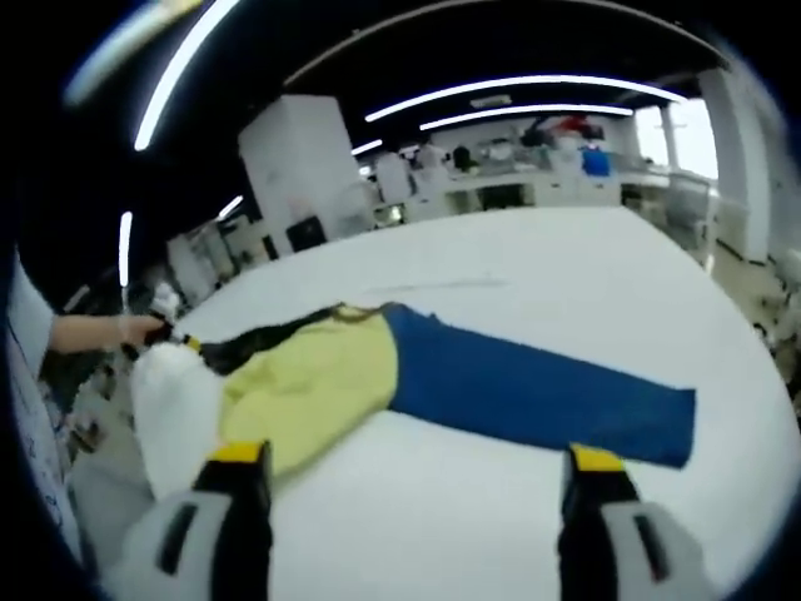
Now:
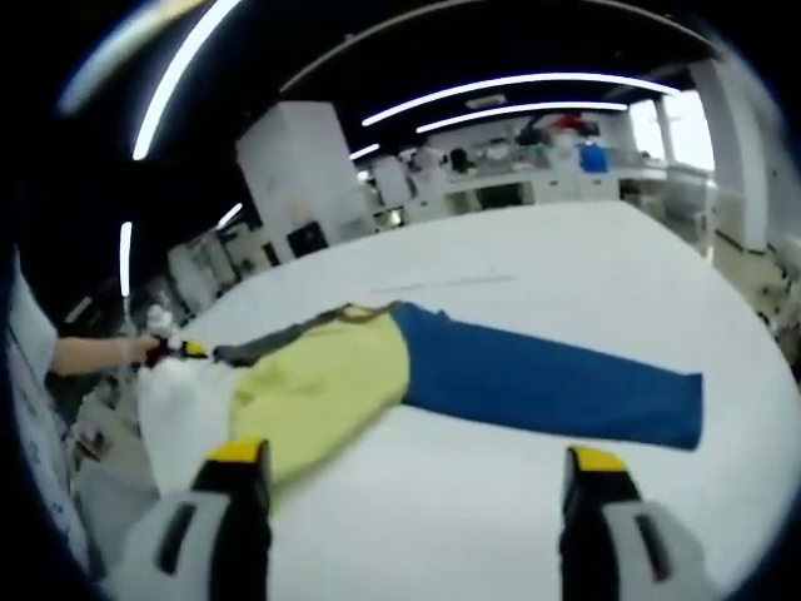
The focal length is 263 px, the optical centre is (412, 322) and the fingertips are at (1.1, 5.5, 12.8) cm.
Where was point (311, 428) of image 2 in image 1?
[299, 428]
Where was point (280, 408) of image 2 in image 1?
[271, 407]
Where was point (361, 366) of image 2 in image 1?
[351, 367]
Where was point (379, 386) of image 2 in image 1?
[368, 389]
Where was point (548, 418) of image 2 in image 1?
[537, 429]
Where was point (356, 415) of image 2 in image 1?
[343, 417]
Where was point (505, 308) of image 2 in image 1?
[497, 314]
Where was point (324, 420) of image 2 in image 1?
[313, 420]
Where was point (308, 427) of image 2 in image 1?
[297, 427]
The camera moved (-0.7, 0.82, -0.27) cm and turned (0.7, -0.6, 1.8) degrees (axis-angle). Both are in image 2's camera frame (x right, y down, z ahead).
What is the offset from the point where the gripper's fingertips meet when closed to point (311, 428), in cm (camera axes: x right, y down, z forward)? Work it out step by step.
In image 1: (299, 428)
Lens distortion: too large to triangulate
Depth by eye ~ 24.4 cm
Right of the camera ~ -10.6 cm
Down from the camera ~ 11.1 cm
Offset = (right, down, depth) - fingertips = (-10.6, 11.1, 24.4) - (1.1, 5.5, 12.8) = (-11.7, 5.6, 11.6) cm
Would closing now pinch that exact spot? no
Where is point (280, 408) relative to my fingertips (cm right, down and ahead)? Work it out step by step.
In image 1: (271, 407)
Lens distortion: too large to triangulate
Depth by eye ~ 27.0 cm
Right of the camera ~ -15.4 cm
Down from the camera ~ 10.1 cm
Offset = (right, down, depth) - fingertips = (-15.4, 10.1, 27.0) - (1.1, 5.5, 12.8) = (-16.5, 4.6, 14.2) cm
Would closing now pinch that exact spot? no
